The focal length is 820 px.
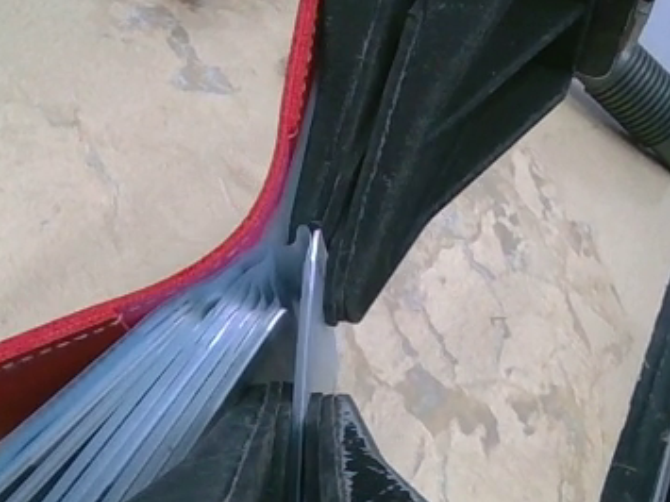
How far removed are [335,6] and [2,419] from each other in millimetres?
88

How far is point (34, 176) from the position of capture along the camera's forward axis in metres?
0.280

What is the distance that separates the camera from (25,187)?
27.5 centimetres

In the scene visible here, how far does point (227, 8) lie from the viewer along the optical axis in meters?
0.406

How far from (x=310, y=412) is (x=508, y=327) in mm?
252

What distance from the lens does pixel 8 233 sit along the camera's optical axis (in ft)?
0.856

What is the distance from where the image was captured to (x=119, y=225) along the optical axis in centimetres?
28.7

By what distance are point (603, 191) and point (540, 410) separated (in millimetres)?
205

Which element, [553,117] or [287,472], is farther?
[553,117]

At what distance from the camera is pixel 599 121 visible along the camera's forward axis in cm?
56.7

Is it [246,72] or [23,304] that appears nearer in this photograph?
[23,304]

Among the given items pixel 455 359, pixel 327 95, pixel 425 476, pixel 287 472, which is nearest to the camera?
pixel 287 472

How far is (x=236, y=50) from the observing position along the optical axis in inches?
15.26

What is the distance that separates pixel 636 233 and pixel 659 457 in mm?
168

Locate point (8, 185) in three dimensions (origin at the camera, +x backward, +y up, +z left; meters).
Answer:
(-0.272, 0.022, 0.109)

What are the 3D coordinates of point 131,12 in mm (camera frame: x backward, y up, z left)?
(-363, 105, 90)

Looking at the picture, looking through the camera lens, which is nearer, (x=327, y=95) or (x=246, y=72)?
(x=327, y=95)

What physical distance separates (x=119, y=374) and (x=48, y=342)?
0.040ft

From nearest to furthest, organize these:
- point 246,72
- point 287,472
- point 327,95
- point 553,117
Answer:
point 287,472
point 327,95
point 246,72
point 553,117

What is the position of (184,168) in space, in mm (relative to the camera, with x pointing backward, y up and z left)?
(-322, 32, 59)

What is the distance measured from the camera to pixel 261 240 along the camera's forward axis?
14.4cm

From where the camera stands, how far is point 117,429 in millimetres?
128

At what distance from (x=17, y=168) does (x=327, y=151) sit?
17.1cm
